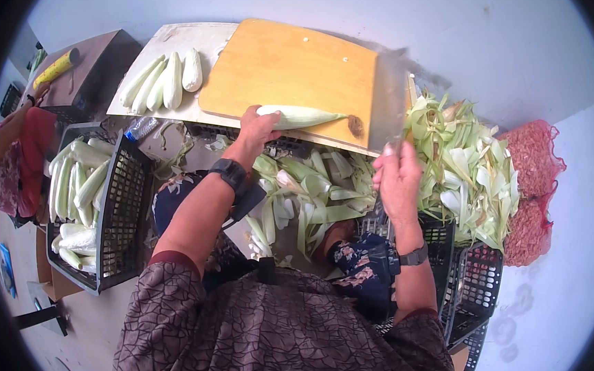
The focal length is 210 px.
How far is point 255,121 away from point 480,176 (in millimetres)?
678

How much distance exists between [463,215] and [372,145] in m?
0.473

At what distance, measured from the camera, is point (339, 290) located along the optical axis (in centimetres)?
41.8

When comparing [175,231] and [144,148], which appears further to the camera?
[144,148]

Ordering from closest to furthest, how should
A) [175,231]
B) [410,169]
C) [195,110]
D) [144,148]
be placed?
[175,231], [410,169], [195,110], [144,148]

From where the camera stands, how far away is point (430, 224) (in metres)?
0.690

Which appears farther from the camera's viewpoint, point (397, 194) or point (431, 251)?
point (431, 251)

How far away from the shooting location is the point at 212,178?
0.283m

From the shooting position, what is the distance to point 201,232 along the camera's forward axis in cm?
24.0

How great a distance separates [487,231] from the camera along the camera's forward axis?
22.83 inches

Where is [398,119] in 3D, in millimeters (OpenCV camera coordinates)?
(153, -99, 283)

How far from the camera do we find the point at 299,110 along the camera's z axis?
42.6 centimetres

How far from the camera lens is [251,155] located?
332 millimetres

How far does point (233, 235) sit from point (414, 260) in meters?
0.604

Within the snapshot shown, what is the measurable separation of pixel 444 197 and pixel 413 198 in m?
0.448

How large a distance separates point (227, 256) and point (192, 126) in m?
0.522

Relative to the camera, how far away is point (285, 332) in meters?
0.199

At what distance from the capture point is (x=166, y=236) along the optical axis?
0.225m

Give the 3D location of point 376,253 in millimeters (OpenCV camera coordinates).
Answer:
(121, 105, 297)

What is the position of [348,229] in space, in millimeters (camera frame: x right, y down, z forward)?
(178, 154, 714)

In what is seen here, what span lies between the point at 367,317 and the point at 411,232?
0.233 m

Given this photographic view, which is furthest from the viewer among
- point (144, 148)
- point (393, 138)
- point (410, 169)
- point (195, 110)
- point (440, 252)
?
point (144, 148)

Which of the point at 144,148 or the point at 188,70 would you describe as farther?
the point at 144,148
